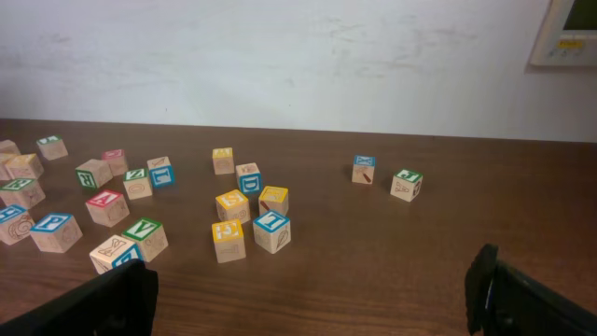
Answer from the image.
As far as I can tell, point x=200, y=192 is 0.437 m from the camera.
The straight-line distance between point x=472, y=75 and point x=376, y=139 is 0.203 m.
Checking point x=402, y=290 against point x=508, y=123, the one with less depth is point x=402, y=290.
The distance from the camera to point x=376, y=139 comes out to 0.596 m.
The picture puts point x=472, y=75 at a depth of 0.542 m.
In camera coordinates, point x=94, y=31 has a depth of 0.576 m.
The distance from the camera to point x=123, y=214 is 0.384 m.
